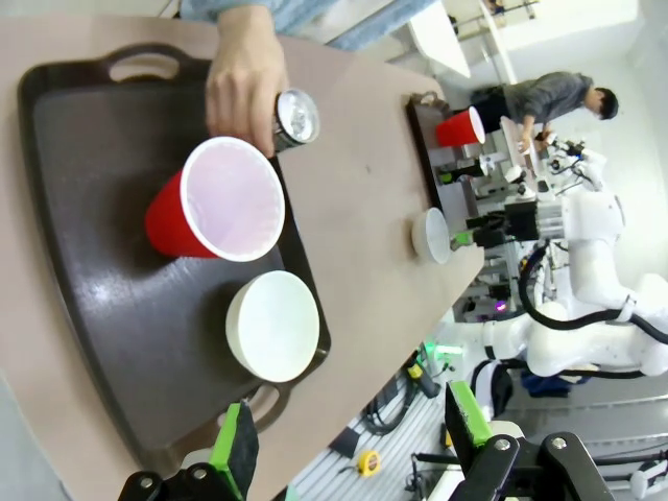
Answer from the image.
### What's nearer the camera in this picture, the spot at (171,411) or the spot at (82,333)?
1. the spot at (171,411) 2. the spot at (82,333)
2. the spot at (82,333)

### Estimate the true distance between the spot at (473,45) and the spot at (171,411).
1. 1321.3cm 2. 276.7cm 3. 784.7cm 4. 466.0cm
4. 466.0cm

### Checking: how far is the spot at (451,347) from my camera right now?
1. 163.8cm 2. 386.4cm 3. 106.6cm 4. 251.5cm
3. 106.6cm

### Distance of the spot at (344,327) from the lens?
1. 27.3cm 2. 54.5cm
2. 54.5cm

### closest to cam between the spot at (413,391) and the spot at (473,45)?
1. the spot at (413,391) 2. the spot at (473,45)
1. the spot at (413,391)

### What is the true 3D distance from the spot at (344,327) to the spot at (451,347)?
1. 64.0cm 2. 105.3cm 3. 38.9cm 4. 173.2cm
1. 64.0cm

